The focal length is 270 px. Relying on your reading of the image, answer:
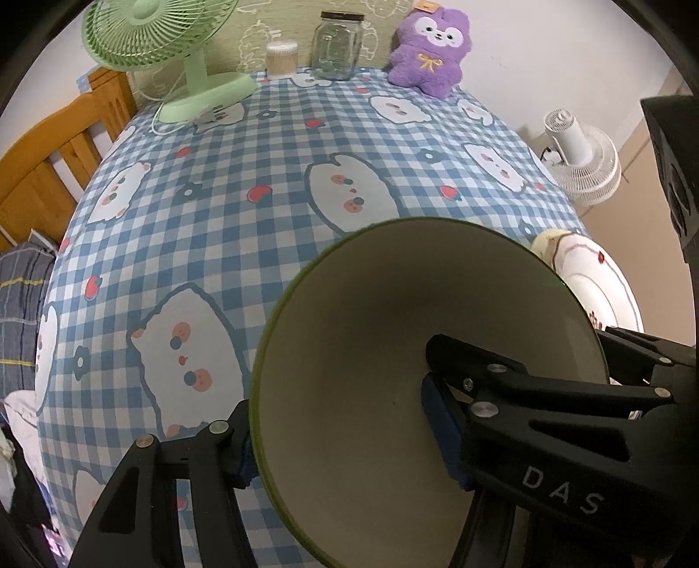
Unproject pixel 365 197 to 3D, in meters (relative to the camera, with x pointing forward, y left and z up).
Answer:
(0.227, -0.012, 0.097)

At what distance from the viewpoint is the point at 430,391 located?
10.4 cm

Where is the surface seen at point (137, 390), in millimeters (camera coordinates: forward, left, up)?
(136, 151, -60)

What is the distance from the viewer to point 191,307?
0.167 m

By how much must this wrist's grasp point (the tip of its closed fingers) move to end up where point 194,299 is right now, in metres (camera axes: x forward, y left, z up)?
(0.039, 0.113, 0.039)

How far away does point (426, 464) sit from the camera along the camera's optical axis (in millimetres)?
100

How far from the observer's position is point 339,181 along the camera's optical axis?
0.231 m

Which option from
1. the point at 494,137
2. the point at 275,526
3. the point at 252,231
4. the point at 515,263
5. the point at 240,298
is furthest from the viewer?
the point at 494,137

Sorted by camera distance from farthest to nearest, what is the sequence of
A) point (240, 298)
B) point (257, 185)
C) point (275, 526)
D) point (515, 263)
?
point (257, 185) > point (240, 298) > point (275, 526) > point (515, 263)

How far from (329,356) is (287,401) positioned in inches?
0.99

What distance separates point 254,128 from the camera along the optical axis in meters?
0.260

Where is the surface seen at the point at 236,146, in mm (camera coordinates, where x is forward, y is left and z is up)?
(243, 130, 179)

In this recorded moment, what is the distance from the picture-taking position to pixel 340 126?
0.905 ft

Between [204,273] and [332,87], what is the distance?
1.230 ft

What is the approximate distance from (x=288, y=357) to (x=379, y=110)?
38.1cm

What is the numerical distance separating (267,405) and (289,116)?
352 mm

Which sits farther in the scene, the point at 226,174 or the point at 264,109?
the point at 264,109

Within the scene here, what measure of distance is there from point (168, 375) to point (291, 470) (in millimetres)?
135

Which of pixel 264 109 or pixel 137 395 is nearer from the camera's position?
pixel 137 395

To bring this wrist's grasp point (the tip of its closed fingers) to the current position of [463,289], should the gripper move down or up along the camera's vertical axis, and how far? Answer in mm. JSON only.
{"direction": "up", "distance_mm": 42}

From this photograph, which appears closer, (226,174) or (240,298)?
(240,298)

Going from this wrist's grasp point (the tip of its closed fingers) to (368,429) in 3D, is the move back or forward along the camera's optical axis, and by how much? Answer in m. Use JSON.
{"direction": "back", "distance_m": 0.031}

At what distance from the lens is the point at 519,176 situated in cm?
29.8

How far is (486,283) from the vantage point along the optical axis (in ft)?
0.342

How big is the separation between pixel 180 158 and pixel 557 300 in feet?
1.175

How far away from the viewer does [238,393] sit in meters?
0.150

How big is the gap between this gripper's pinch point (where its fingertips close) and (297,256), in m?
0.103
